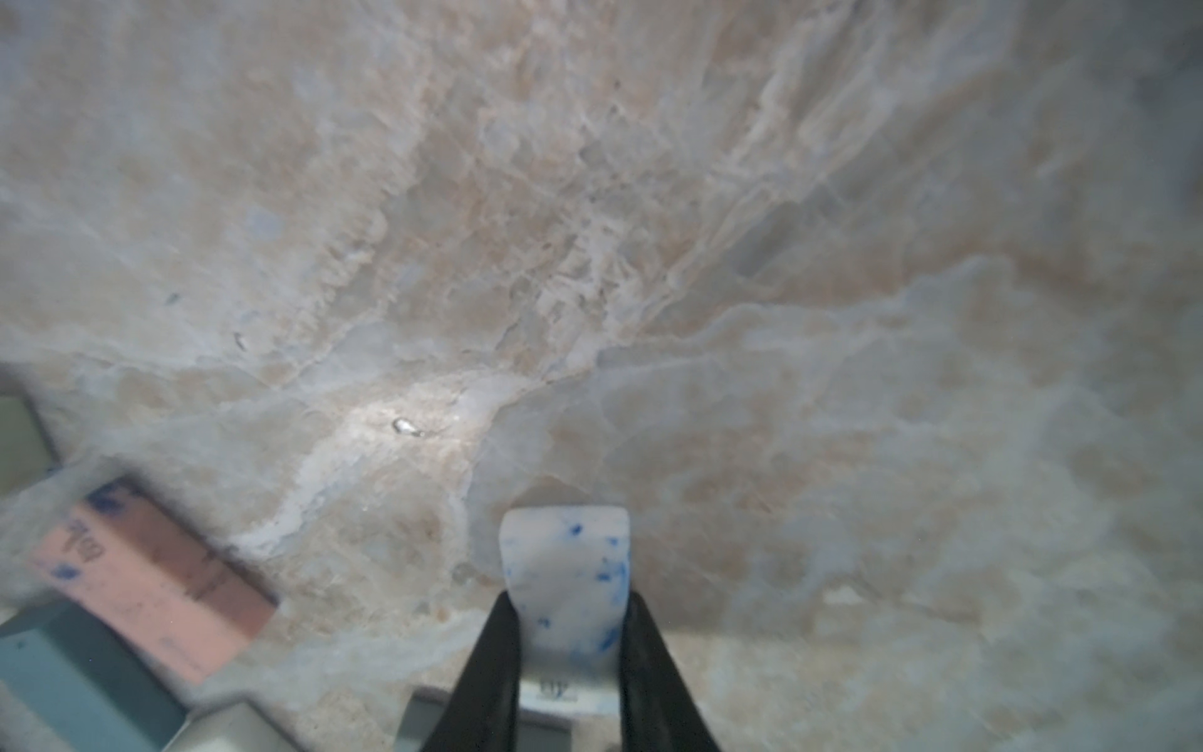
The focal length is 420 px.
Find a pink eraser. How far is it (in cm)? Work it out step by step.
Position in the image: (119, 557)
Opposite edges: (114, 629), (192, 535)
Apparent size = √((192 − 114)² + (629 − 535)²) = 122 px
Real size ≈ 2.6 cm
Depth = focal length × real size ÷ apparent size = 420 × 2.6 ÷ 122 = 9.0 cm
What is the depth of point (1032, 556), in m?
0.090
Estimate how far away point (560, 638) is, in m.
0.089
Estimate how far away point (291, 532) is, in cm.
9.7
